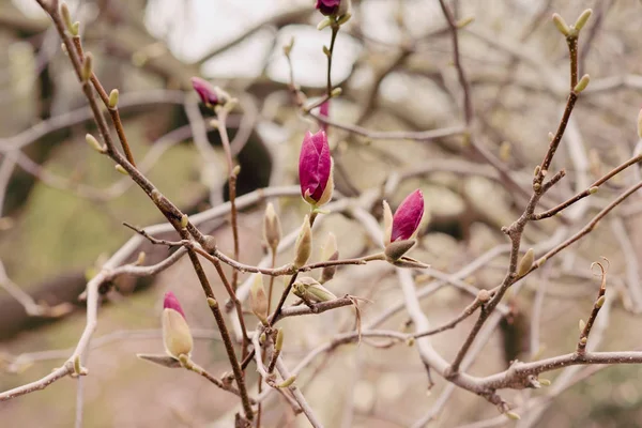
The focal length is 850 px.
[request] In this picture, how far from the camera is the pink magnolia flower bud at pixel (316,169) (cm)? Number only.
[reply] 50.1
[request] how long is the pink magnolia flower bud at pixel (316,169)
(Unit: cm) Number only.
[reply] 4.2
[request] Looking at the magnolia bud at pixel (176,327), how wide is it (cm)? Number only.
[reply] 1.6
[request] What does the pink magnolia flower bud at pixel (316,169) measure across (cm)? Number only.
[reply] 1.9
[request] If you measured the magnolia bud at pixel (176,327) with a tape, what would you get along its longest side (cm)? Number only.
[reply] 4.0
